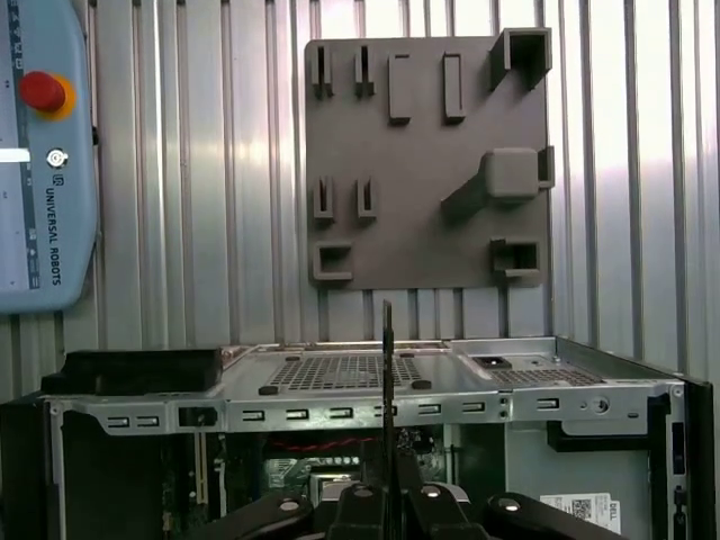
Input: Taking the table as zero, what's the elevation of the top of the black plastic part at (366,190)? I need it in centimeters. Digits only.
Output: 3.0
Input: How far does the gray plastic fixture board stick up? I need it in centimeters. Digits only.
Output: 14.4
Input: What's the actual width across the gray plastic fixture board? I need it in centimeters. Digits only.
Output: 19.9
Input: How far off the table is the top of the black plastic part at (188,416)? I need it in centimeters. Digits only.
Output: 16.9
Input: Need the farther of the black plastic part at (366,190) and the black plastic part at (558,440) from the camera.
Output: black plastic part at (366,190)
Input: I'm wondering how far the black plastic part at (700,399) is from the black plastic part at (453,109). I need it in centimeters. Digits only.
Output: 26.8
